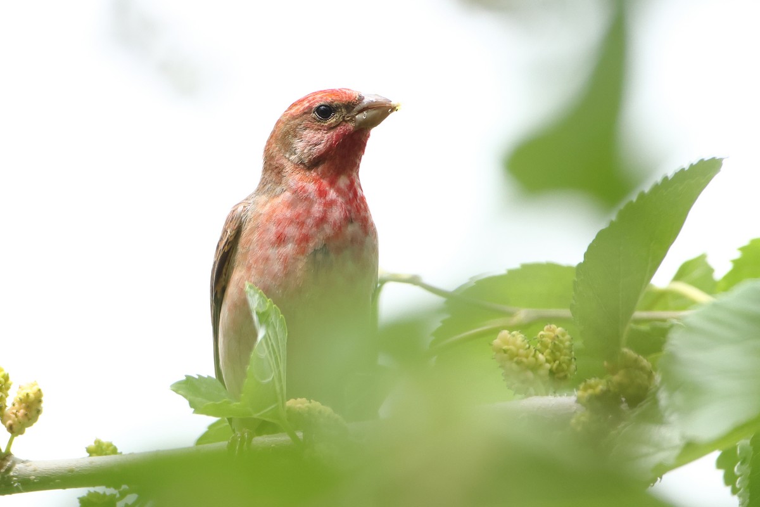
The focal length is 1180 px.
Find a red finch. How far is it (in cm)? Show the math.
Location: (304, 251)
Edges: (289, 397), (325, 91)
Span in the image = √((325 − 289)² + (397 − 91)²) = 308 px
Real span ≈ 9.7 cm
Depth = focal length × real span ÷ span in the image = 1180 × 9.7 ÷ 308 = 37.2 cm
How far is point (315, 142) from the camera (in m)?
0.406
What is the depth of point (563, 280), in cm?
21.9
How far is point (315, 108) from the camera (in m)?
0.408
